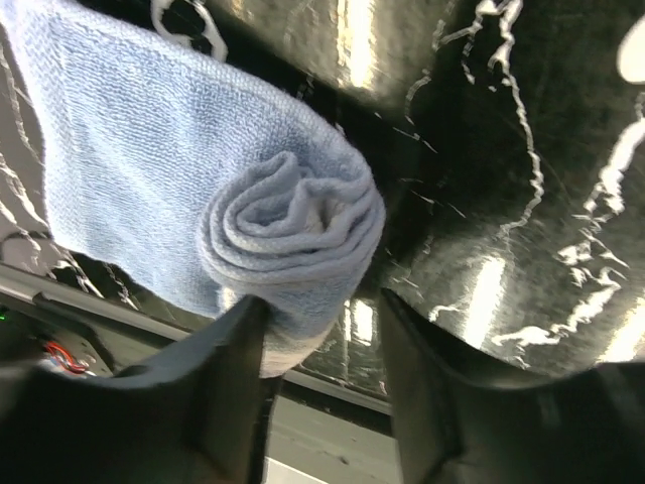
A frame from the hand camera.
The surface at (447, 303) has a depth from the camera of 6.0 in.
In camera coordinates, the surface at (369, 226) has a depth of 4.9 in.
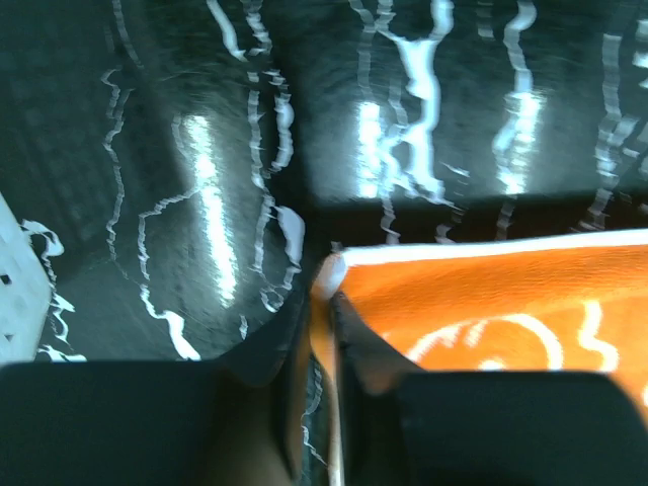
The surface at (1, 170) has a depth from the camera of 5.7 in.
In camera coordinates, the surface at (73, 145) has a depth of 5.6 in.
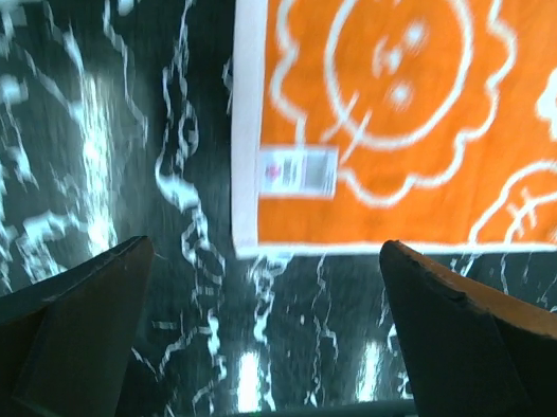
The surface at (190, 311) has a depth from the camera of 10.9 in.
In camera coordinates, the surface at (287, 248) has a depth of 10.7 in.
